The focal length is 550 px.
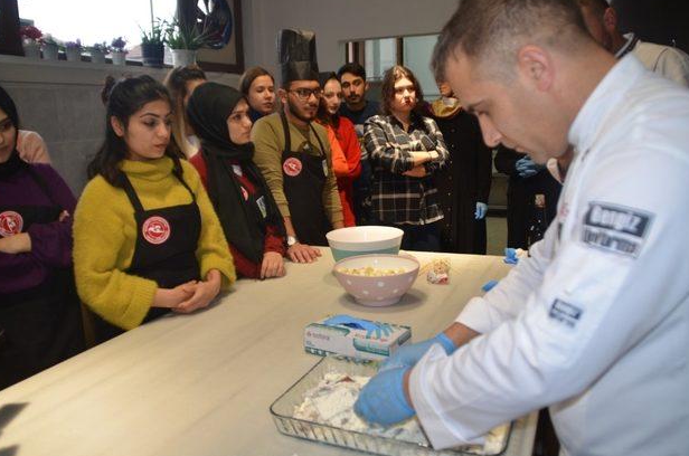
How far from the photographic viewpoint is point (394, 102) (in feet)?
9.53

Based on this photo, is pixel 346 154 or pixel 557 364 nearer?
pixel 557 364

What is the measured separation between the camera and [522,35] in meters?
0.76

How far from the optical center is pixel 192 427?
924mm

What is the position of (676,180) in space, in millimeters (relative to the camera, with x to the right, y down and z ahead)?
(374, -54, 615)

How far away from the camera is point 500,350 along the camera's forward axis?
705 millimetres

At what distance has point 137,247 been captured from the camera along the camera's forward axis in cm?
152

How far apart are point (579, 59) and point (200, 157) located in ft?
4.73

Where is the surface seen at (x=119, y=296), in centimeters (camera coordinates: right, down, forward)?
(-59, 18, 142)

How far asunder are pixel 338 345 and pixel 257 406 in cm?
24

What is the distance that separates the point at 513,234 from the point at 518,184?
31 cm

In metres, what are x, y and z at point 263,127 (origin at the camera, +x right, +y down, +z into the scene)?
(-0.37, -0.46, 2.51)

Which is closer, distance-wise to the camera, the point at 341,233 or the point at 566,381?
the point at 566,381

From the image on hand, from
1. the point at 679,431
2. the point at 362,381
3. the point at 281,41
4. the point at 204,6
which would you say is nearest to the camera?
the point at 679,431

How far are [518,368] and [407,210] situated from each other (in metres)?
2.28

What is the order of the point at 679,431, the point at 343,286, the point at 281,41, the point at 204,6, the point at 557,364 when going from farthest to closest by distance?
the point at 204,6 > the point at 281,41 > the point at 343,286 > the point at 679,431 > the point at 557,364

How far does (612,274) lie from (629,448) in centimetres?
34

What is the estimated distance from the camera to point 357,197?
325cm

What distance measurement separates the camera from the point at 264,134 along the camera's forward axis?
2.48 metres

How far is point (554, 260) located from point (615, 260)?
84mm

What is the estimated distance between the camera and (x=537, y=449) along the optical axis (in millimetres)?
1506

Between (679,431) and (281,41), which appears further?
(281,41)

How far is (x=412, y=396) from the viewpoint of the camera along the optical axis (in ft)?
2.70
